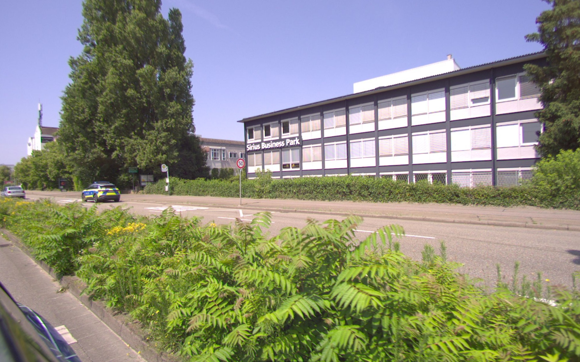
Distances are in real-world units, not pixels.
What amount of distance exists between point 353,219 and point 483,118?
19.4 meters

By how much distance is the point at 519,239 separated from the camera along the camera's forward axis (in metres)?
7.33

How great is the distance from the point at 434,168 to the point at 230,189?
18153mm

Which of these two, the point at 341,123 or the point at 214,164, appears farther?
the point at 214,164

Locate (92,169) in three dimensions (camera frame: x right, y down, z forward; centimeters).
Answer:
(-2373, -129, 3700)

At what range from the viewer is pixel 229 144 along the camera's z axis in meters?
75.0

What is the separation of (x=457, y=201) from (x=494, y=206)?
4.80 ft

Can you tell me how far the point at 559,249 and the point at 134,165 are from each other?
41609mm

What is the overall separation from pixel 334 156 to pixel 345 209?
65.5 ft

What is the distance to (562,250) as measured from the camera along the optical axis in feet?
20.3

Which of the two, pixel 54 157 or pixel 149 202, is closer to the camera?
pixel 149 202

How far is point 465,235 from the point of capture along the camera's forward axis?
7981 millimetres

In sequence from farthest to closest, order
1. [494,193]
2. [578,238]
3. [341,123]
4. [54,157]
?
[54,157]
[341,123]
[494,193]
[578,238]

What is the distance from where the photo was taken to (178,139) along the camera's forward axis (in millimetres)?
37017

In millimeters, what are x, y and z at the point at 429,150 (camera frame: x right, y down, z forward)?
(13042, -2621, 27249)

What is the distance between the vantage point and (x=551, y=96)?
18174 millimetres

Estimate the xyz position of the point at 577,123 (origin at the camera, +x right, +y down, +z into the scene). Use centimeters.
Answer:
(1425, -269, 1473)

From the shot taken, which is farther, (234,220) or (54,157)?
(54,157)

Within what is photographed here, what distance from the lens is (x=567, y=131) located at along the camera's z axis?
50.6 ft

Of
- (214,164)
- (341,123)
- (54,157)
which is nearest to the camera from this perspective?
(341,123)

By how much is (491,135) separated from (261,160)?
25.9 metres

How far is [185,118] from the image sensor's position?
126 feet

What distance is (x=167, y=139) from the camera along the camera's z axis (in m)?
36.1
